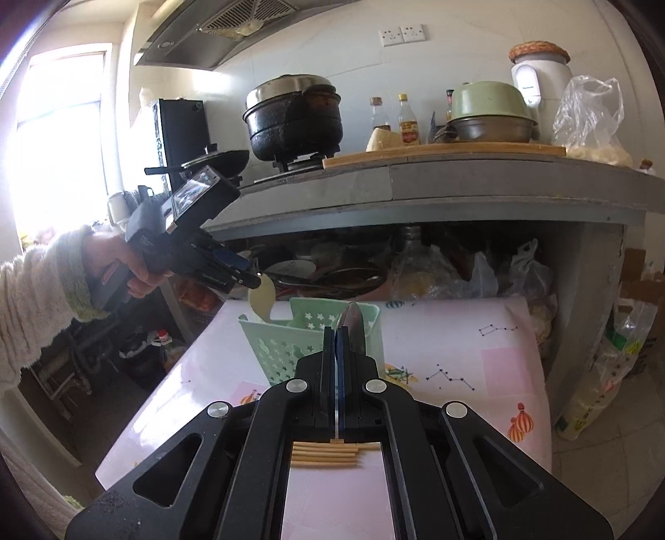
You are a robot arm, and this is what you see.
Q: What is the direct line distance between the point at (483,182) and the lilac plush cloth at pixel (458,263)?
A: I can't answer that: there isn't a lilac plush cloth in the photo.
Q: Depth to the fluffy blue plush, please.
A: I don't see a fluffy blue plush.
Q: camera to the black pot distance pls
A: 0.541m from the camera.
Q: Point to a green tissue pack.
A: I can't see the green tissue pack here.
